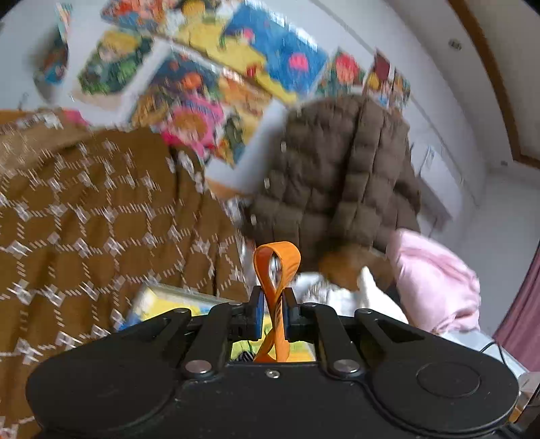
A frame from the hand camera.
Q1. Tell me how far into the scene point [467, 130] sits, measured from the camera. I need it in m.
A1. 1.720

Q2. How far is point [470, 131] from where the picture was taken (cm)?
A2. 174.7

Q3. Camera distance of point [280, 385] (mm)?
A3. 54

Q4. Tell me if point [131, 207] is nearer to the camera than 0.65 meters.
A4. Yes

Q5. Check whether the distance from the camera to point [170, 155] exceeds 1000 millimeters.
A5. No

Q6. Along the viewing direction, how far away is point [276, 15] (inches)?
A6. 34.5

